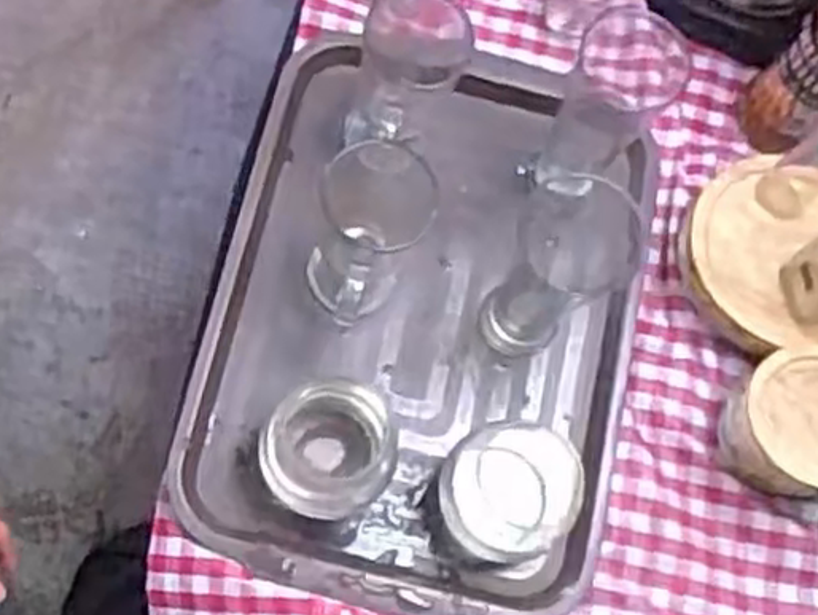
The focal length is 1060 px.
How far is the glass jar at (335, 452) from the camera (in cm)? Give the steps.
Edges: (256, 448), (397, 448)
Actual size: about 9.7 cm
Size in the image = 397 - 256 = 141 px
Depth = focal length * actual size / size in the image = 1060 * 9.7 / 141 = 72.9 cm
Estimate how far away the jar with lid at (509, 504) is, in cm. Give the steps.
Edges: (434, 494), (583, 494)
Actual size: about 10.1 cm
Size in the image = 583 - 434 = 149 px
Depth = focal length * actual size / size in the image = 1060 * 10.1 / 149 = 71.9 cm
